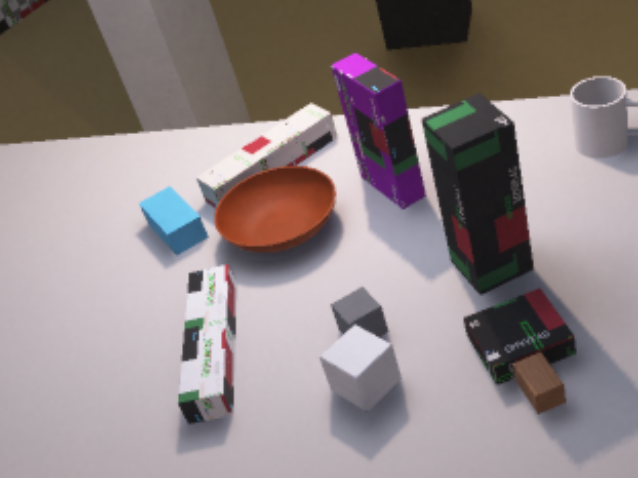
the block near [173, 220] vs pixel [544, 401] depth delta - 33.4 cm.
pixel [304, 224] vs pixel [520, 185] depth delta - 23.1 cm.
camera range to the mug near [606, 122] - 116.6 cm.
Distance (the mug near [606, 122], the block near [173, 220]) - 54.8 cm.
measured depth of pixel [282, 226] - 124.5 cm.
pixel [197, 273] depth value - 116.4 cm.
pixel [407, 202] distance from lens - 121.5 cm.
